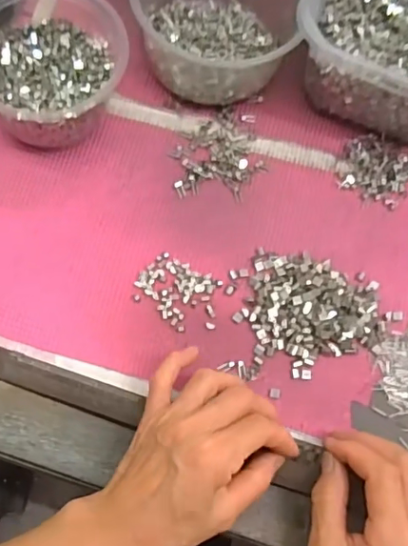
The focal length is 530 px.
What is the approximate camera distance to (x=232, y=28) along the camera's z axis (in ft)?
1.54

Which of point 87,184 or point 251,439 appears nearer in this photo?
point 251,439

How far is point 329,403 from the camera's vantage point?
14.72 inches

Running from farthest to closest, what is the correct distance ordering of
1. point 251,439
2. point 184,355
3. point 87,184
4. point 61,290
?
point 87,184 > point 61,290 > point 184,355 > point 251,439

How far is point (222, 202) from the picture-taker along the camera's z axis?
430 mm

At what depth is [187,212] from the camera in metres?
0.42

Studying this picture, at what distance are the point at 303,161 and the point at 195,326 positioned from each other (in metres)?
0.17

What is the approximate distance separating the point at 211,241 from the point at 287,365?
0.11m

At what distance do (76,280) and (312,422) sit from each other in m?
0.20

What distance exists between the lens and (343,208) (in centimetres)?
44.4

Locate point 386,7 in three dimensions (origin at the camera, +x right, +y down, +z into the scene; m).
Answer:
(0.143, -0.207, 0.503)

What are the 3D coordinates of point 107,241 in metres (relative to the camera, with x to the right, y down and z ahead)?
(-0.073, -0.021, 0.401)

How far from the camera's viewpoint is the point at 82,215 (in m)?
0.41

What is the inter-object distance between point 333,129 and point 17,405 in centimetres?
33.0

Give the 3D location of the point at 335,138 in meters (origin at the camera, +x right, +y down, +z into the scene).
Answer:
(0.101, -0.101, 0.468)

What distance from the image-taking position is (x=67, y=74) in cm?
42.7

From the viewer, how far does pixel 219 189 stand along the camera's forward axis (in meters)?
0.43

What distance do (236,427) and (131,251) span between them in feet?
0.53

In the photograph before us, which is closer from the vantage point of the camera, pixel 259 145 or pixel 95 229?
pixel 95 229

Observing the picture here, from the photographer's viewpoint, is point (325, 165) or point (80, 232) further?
point (325, 165)

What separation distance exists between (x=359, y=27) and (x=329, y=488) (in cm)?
36.3

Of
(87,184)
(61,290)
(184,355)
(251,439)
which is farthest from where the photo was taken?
(87,184)

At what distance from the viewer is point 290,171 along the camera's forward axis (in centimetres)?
45.1
